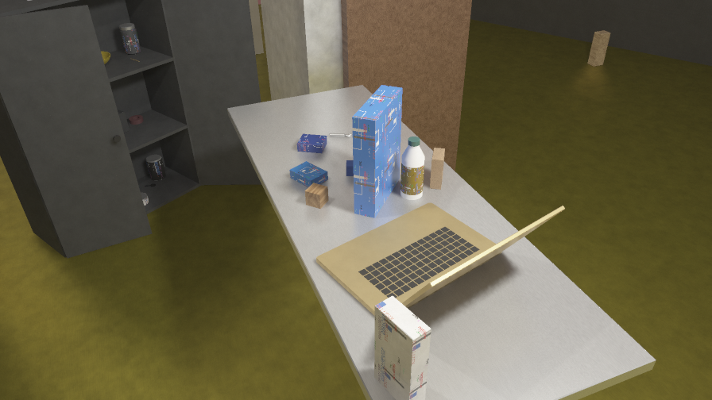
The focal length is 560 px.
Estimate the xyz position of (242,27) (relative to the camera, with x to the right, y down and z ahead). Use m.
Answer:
(-0.462, -0.705, 2.267)

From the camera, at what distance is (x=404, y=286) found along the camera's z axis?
1.168 metres

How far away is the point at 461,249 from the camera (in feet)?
4.157

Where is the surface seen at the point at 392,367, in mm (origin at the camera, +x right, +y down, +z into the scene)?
(60, 279, 923)

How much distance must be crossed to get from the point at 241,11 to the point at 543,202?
1556 mm

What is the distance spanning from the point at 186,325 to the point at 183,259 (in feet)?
1.213

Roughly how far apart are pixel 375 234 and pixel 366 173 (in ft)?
0.484

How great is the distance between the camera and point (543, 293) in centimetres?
116.5

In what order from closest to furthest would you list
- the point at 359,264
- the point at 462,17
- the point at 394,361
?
the point at 394,361, the point at 359,264, the point at 462,17

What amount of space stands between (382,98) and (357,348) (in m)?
0.601

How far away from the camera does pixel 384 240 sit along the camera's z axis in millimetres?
1299

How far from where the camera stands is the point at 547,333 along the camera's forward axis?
107.3 cm

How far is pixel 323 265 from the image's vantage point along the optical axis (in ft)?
4.046

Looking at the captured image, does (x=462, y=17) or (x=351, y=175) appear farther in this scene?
(x=462, y=17)

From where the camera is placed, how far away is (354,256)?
125.4 centimetres

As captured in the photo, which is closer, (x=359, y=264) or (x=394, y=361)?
(x=394, y=361)

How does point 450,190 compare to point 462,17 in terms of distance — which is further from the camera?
point 462,17

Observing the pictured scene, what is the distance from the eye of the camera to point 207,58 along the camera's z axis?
7.677 feet

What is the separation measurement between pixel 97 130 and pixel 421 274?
1458 mm

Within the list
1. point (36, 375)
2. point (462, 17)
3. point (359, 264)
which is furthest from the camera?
point (462, 17)

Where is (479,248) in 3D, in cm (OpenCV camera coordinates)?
(28.2, 11.2, 127.0)

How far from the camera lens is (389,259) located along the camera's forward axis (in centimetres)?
124.3

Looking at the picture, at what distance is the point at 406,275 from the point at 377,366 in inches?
10.77
